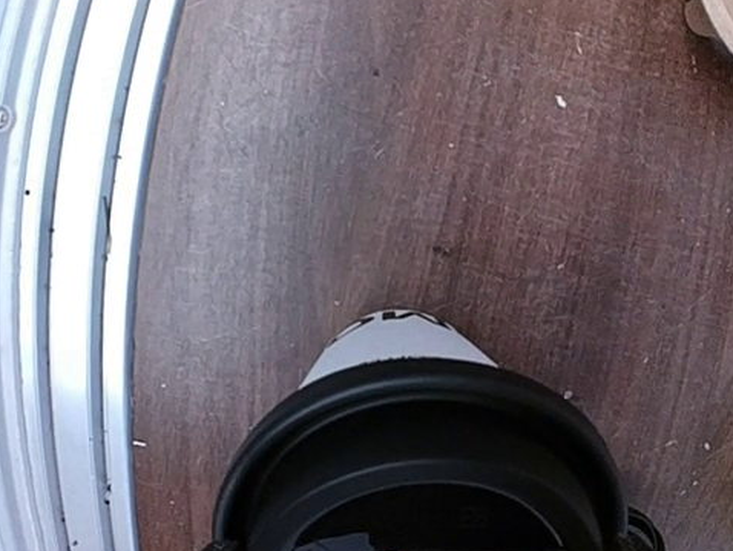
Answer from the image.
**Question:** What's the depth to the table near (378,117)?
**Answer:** 18.8 centimetres.

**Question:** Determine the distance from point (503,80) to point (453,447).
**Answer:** 15.2 centimetres.

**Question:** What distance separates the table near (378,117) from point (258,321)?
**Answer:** 9.0 centimetres.

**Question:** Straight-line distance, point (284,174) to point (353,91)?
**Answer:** 4.0 centimetres.

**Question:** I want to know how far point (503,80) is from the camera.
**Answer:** 18.6 centimetres.

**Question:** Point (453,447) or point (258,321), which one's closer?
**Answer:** Point (453,447).

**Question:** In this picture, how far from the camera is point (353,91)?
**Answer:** 18.7 centimetres.

